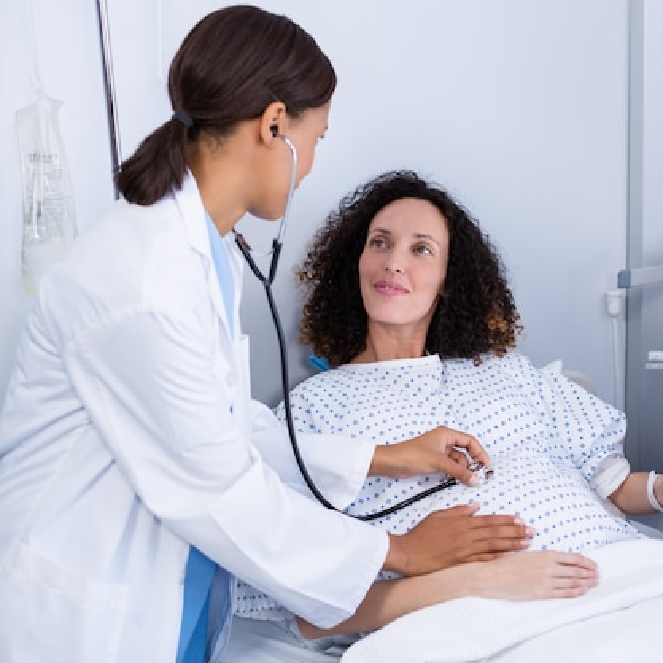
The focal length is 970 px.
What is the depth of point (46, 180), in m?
1.50
